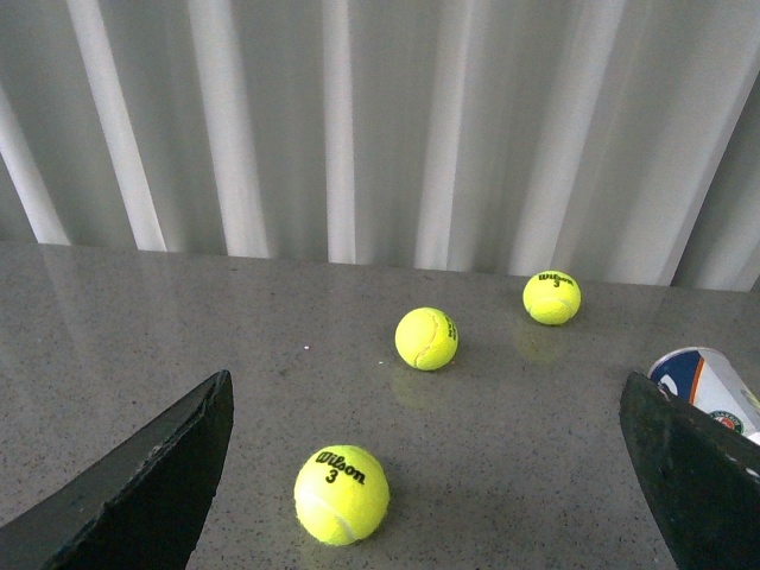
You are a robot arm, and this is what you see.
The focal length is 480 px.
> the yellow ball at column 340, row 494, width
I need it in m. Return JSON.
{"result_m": 0.069}
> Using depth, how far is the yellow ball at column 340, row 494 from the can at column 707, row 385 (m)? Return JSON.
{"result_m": 0.284}
